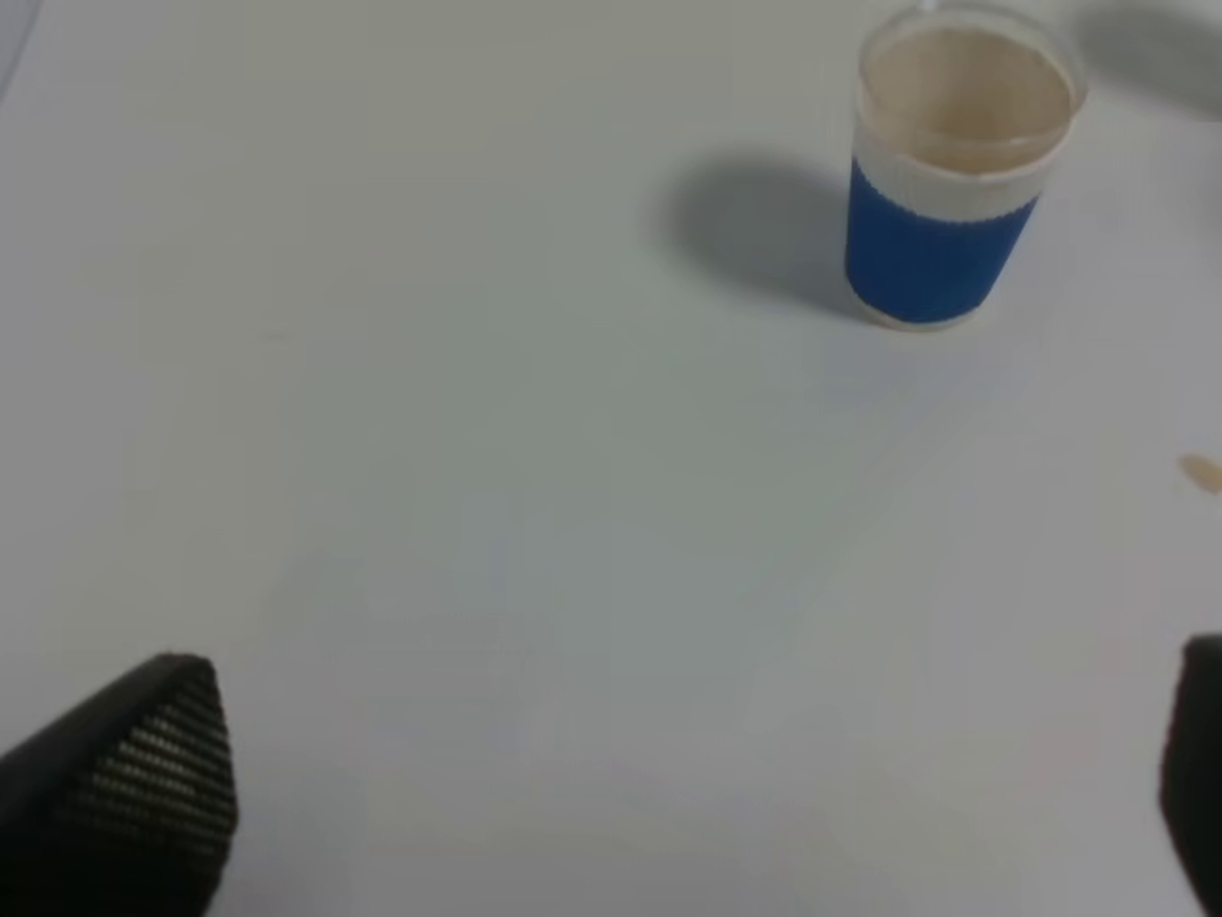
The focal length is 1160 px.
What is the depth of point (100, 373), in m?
0.43
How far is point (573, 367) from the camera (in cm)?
42.5
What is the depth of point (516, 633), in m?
0.36
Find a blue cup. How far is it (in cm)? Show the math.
Position in the image: (957, 151)
Endpoints: (854, 161), (1046, 175)
Size in pixels = √((1046 − 854)² + (175 − 161)²) = 193 px
True size ≈ 6.0 cm
Depth = focal length × true size / size in pixels = 1160 × 6.0 / 193 = 36.1 cm
